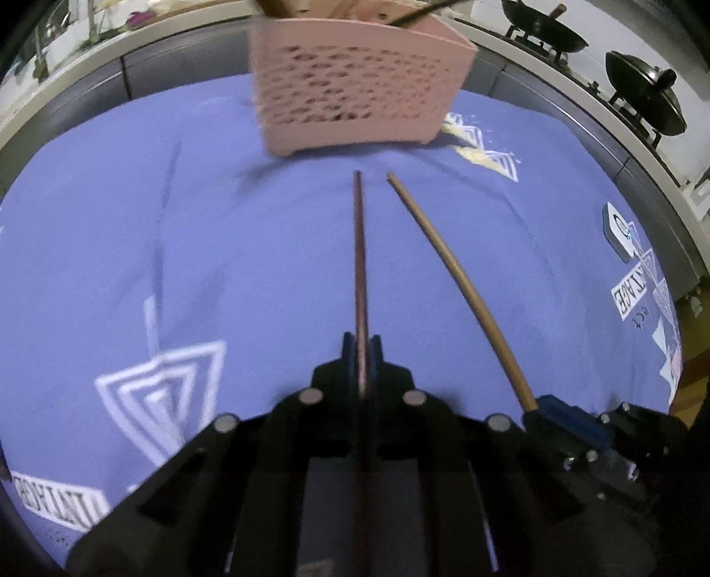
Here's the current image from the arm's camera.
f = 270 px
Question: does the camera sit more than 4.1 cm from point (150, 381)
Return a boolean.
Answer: true

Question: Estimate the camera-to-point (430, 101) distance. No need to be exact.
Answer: 18 cm

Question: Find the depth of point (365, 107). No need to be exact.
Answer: 17 cm

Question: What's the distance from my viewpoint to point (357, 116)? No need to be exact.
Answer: 17 cm

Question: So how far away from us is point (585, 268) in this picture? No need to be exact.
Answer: 20 cm

